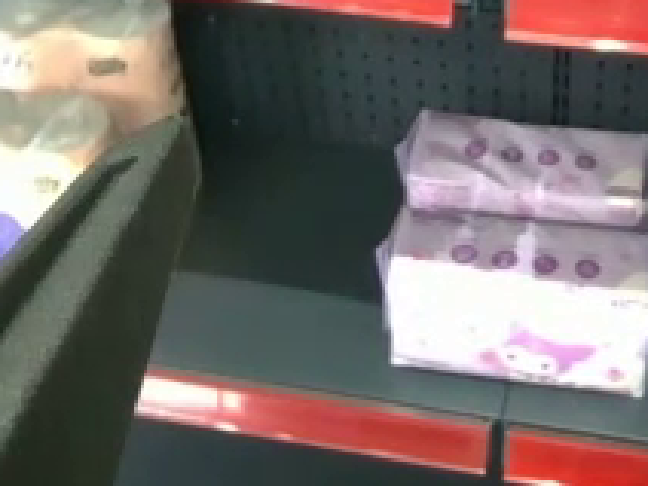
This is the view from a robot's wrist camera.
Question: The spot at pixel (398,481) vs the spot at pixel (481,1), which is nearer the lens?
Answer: the spot at pixel (481,1)

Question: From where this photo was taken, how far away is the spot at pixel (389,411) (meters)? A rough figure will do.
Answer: about 0.75 metres

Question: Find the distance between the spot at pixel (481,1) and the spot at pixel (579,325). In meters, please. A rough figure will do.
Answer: about 0.31 metres

